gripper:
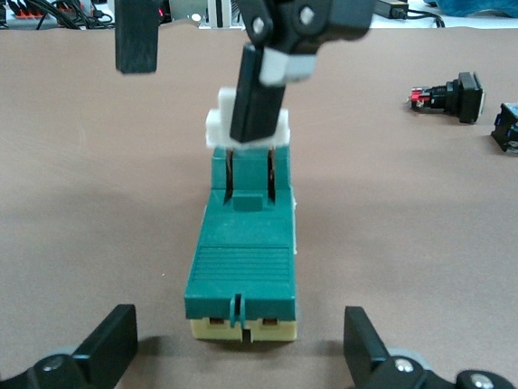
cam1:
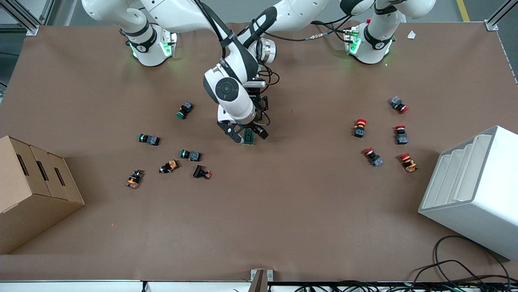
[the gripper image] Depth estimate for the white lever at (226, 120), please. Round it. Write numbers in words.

seventeen centimetres

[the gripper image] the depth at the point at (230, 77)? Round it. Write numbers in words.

forty-three centimetres

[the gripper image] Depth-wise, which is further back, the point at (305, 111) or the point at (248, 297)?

the point at (305, 111)

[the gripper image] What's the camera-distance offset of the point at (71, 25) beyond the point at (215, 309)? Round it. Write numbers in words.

fifty-three centimetres

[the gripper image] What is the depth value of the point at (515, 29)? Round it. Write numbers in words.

sixty-five centimetres

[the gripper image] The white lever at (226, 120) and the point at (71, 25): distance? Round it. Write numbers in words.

sixty-seven centimetres

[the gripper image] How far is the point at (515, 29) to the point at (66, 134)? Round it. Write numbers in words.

seventy-eight centimetres

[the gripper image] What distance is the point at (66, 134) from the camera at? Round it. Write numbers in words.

thirty-one centimetres

